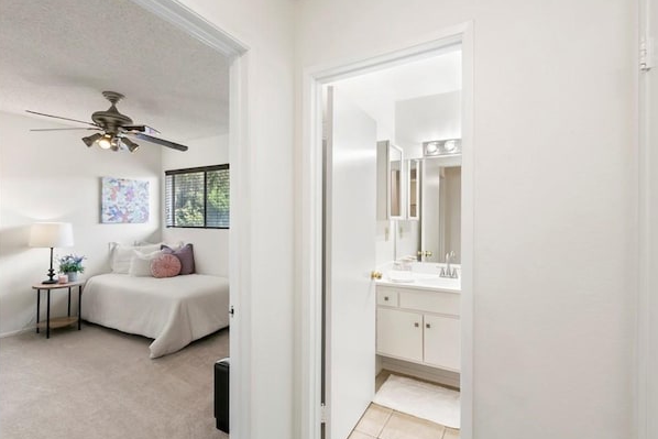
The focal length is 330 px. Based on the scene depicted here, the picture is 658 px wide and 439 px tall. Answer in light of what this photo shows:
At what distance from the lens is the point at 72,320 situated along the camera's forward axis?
3.87 m

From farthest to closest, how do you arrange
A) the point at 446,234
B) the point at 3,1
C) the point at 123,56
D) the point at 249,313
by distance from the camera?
the point at 446,234 > the point at 123,56 > the point at 3,1 > the point at 249,313

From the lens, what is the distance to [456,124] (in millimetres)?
2795

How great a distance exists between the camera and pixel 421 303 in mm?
2454

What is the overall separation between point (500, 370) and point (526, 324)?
0.20m

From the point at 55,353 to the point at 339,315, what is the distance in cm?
316

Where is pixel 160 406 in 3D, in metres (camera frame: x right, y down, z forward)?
(-1.18, 1.31, 2.28)

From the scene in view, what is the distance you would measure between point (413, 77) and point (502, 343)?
1897 millimetres

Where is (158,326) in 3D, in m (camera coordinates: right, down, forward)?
(-1.77, 1.11, 3.40)

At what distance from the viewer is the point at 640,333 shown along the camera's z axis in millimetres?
972

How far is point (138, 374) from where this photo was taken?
2756 mm

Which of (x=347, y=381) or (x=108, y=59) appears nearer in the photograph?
(x=347, y=381)

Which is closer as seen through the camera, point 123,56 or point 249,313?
point 249,313

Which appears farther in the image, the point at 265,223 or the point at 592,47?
the point at 265,223

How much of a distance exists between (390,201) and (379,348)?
3.96 feet

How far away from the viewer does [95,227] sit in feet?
14.8

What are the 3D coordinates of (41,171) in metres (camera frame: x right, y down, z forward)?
(-3.49, -0.59, 3.99)

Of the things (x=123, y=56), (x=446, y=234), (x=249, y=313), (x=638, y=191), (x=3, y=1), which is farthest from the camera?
(x=446, y=234)

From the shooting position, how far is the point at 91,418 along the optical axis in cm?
215

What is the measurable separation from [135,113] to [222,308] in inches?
95.3

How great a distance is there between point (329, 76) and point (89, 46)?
1.76m

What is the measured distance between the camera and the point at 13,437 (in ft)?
6.43

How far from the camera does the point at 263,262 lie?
1482 mm
